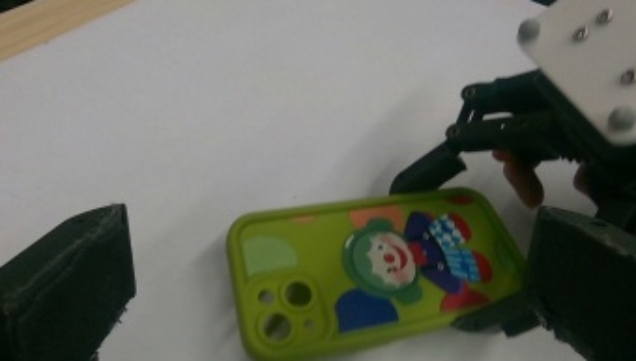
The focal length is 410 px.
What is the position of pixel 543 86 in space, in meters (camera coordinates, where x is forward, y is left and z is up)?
(0.190, -0.101, 0.042)

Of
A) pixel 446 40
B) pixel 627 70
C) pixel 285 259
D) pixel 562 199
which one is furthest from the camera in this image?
pixel 446 40

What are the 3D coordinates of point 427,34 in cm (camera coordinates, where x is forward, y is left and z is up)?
(39.5, -10.3, 13.8)

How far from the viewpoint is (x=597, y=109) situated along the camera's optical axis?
0.444 feet

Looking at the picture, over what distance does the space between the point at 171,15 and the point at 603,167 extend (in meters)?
0.338

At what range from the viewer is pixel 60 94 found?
0.280 metres

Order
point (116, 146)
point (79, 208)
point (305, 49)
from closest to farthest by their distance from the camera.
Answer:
point (79, 208)
point (116, 146)
point (305, 49)

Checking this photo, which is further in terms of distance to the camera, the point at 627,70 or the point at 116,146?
the point at 116,146

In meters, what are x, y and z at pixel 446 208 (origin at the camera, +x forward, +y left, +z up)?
(0.234, -0.072, -0.016)

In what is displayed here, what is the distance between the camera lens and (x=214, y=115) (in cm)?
28.9

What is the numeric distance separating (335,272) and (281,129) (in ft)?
0.419

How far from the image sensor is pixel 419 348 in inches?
8.23

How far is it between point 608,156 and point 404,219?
0.093 m

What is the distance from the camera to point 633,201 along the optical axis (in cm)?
16.7

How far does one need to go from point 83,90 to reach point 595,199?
0.316 m

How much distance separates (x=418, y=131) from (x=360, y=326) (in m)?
0.172

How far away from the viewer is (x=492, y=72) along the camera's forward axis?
37.3 cm

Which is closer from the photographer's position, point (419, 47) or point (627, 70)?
point (627, 70)

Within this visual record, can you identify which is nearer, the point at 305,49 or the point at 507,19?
the point at 305,49

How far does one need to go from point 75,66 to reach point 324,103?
0.192 m

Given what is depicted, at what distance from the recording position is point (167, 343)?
0.190m

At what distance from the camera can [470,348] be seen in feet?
0.701

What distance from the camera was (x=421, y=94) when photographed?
0.339m
